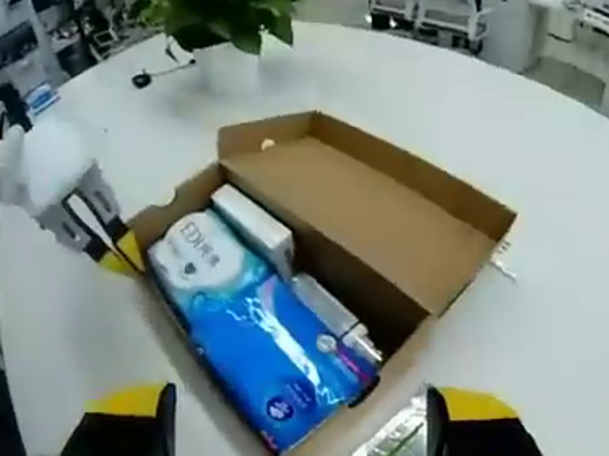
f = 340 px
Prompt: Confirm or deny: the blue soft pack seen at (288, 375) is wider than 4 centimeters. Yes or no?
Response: yes

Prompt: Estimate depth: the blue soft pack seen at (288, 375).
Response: 0.240 meters

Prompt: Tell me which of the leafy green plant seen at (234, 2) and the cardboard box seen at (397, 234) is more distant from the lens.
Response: the leafy green plant

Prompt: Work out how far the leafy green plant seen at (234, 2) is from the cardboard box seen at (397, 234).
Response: 0.550 meters

